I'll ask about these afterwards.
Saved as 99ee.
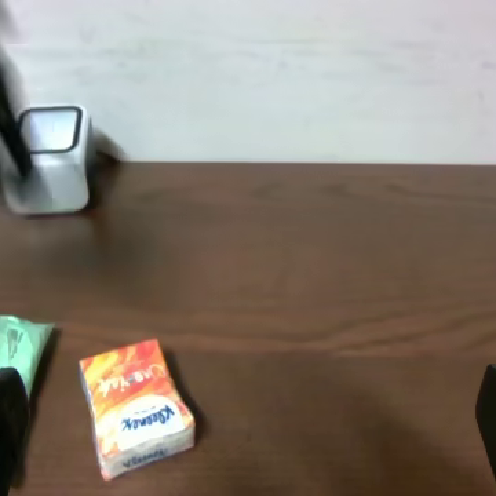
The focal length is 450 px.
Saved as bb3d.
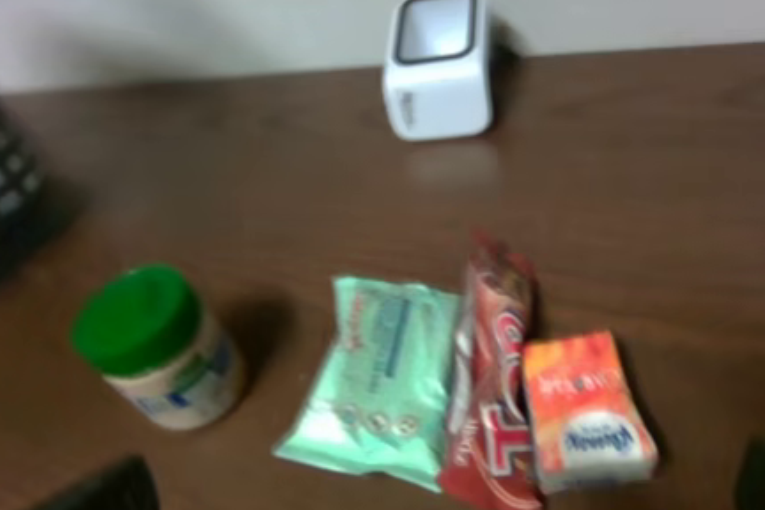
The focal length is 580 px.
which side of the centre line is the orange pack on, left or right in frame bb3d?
Right

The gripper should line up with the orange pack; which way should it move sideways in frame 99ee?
Left

